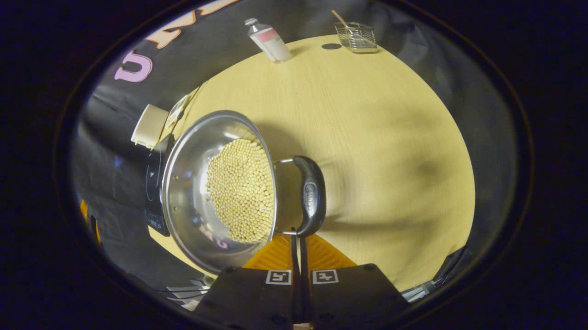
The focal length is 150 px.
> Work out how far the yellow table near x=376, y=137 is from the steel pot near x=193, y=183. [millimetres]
349 millimeters.
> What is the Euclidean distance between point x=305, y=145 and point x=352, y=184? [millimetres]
93 millimeters.
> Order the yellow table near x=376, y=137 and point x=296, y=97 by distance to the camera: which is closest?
The yellow table near x=376, y=137.
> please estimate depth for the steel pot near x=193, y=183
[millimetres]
258 millimeters.
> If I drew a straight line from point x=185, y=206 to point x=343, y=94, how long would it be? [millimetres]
394 millimeters.
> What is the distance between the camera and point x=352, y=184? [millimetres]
179 millimeters.
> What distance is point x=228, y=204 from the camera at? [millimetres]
229 millimeters.
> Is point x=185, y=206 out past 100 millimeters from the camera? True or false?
True.
